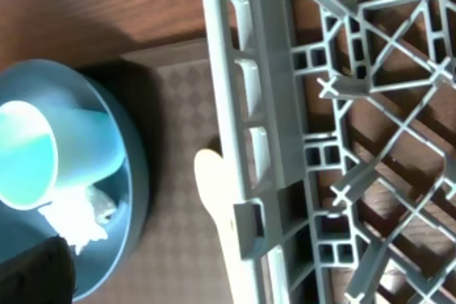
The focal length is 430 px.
Input: Determine if the end effector, advanced 10 centimeters along its pointing direction, would still be short of the cup @ (x=37, y=169).
Options: No | Yes
Output: Yes
Input: Compared with the jaws, is the cup @ (x=37, y=169) on the left or the right?
Options: right | left
Output: left
